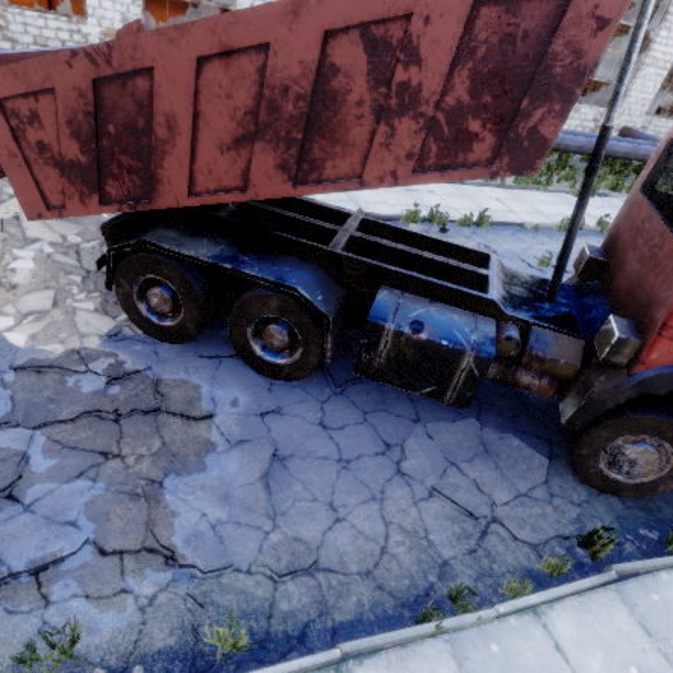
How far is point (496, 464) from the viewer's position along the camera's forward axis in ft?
19.3

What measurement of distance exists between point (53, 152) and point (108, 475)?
345 cm

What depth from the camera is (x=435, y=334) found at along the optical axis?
17.0 feet

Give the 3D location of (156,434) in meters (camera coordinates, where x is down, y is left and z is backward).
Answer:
(1.10, 1.99, -5.20)

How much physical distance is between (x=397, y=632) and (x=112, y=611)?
2329 mm

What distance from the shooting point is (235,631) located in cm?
363

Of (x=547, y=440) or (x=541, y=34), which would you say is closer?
(x=541, y=34)

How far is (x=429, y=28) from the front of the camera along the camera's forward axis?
12.8ft

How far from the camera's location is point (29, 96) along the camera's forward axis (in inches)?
198

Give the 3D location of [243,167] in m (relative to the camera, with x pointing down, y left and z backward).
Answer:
(-1.59, 0.91, -4.82)

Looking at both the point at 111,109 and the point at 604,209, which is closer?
the point at 111,109

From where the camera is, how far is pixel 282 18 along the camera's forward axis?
13.5ft

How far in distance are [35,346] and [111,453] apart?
2.04 metres

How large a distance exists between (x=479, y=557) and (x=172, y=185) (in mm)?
4891

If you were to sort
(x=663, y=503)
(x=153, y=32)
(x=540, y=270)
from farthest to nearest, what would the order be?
(x=540, y=270) → (x=663, y=503) → (x=153, y=32)

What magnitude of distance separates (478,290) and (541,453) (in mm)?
2259

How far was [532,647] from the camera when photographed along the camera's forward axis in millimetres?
4077

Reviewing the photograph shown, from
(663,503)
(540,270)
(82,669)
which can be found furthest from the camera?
(540,270)

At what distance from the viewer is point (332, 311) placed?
18.5ft

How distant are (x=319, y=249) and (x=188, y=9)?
17913mm

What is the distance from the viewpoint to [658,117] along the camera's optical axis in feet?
83.7

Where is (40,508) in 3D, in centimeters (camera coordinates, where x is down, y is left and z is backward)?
(159, 273, -420)

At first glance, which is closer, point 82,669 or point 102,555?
point 82,669
